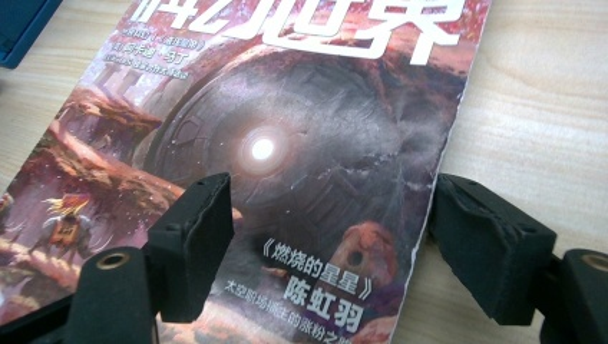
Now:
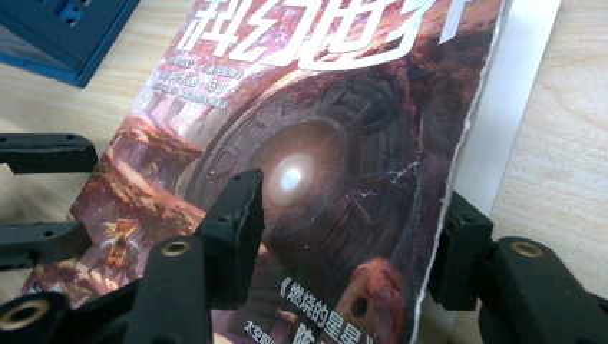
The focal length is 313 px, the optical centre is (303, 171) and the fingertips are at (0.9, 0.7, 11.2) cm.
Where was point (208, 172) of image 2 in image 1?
[169, 142]
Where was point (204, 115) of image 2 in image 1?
[162, 86]
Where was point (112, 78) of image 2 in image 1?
[50, 57]
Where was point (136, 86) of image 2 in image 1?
[80, 65]
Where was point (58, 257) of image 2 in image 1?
out of view
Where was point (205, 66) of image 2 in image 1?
[163, 38]
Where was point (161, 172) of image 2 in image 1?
[115, 144]
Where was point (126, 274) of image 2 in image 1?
[78, 250]
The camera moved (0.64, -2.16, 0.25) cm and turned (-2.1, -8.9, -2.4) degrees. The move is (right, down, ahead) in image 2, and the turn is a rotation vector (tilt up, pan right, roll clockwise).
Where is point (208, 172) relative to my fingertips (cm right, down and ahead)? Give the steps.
Match in image 1: (169, 142)
Lens distortion: small
Without the rotation = (169, 142) rotated by (2.1, 8.9, 2.4) degrees = (224, 128)
Shift in y = 128 - 172 = -44 px
Pixels from centre = 128 - 171 = -43 px
Depth = (focal length * move down - pixels from centre * move ahead) / shift = (313 * (-2.16) - (-43) * 0.25) / (-44) = (-676.08 - (-10.75)) / (-44) = -665.33 / (-44) = 15.1 cm
Right of the camera = (x - centre x) * depth / focal length = (208 - 303) * 15.1 / 313 = -4.6 cm
Down from the camera = (y - centre y) * depth / focal length = (172 - 171) * 15.1 / 313 = 0.0 cm
Offset = (right, down, depth) - fingertips = (-4.6, 0.0, 15.1) - (0.9, 0.7, 11.2) = (-5.5, -0.7, 3.9) cm
Between the fingers? no
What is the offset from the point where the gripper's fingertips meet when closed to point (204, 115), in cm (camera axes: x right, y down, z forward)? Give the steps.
Match in image 1: (162, 86)
Lens distortion: small
Without the rotation = (162, 86) rotated by (2.1, 8.9, 2.4) degrees = (220, 74)
Shift in y = 74 - 115 = -41 px
Pixels from centre = 74 - 171 = -97 px
Depth = (focal length * move down - pixels from centre * move ahead) / shift = (313 * (-2.16) - (-97) * 0.25) / (-41) = (-676.08 - (-24.25)) / (-41) = -651.83 / (-41) = 15.9 cm
Right of the camera = (x - centre x) * depth / focal length = (204 - 303) * 15.9 / 313 = -5.0 cm
Down from the camera = (y - centre y) * depth / focal length = (115 - 171) * 15.9 / 313 = -2.8 cm
Offset = (right, down, depth) - fingertips = (-5.0, -2.8, 15.9) - (0.9, 0.7, 11.2) = (-5.9, -3.5, 4.7) cm
Between the fingers? no
